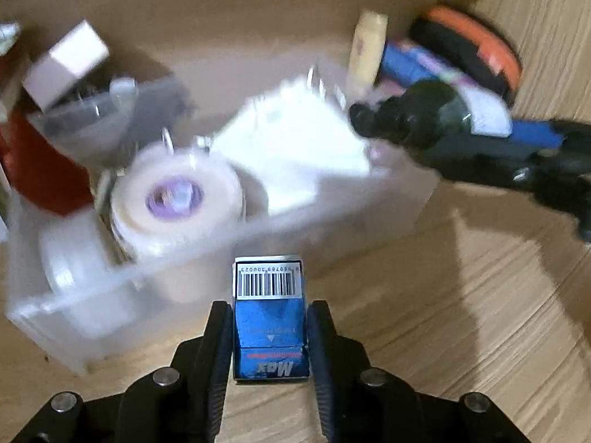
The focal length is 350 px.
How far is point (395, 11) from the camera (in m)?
0.377
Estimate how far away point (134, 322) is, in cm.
16.6
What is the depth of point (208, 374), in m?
0.079
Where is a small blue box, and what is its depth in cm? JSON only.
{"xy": [269, 320], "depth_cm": 11.6}
